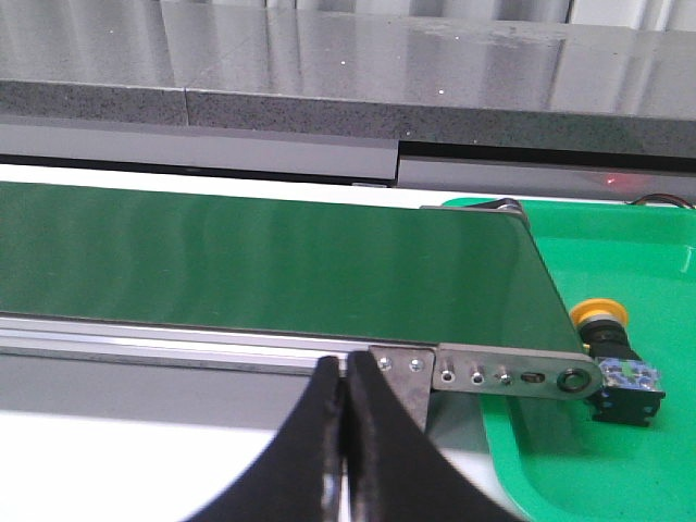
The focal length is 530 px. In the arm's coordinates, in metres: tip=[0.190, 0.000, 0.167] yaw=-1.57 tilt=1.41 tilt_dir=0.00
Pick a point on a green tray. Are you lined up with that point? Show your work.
Green tray: at (632, 271)
Where the gripper would land, going straight down: below the image
Gap right in the image ≈ 0.234 m
Gap up in the image ≈ 0.302 m
Image right, in the arm's axes = (cos(yaw), sin(yaw)) = (cos(-1.57), sin(-1.57)) = (0.001, -1.000)
Image up, in the arm's axes = (-sin(yaw), cos(yaw)) = (1.000, 0.001)
Move = gap right · image right + gap up · image up = 0.234 · (0.001, -1.000) + 0.302 · (1.000, 0.001) = (0.302, -0.234) m
New position = tip + move = (0.190, 0.000) + (0.302, -0.234) = (0.492, -0.234) m
Distance to move = √(0.302² + (-0.234)²) = 0.382 m
Lined up (within 0.02 m)? 0.382 ≥ 0.02, so no
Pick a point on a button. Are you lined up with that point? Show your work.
Button: at (616, 355)
Where the gripper would land, going straight down: below the image
Gap right in the image ≈ 0.153 m
Gap up in the image ≈ 0.162 m
Image right, in the arm's axes = (cos(yaw), sin(yaw)) = (cos(-1.57), sin(-1.57)) = (0.001, -1.000)
Image up, in the arm's axes = (-sin(yaw), cos(yaw)) = (1.000, 0.001)
Move = gap right · image right + gap up · image up = 0.153 · (0.001, -1.000) + 0.162 · (1.000, 0.001) = (0.162, -0.153) m
New position = tip + move = (0.190, 0.000) + (0.162, -0.153) = (0.352, -0.153) m
Distance to move = √(0.162² + (-0.153)²) = 0.223 m
Lined up (within 0.02 m)? 0.223 ≥ 0.02, so no
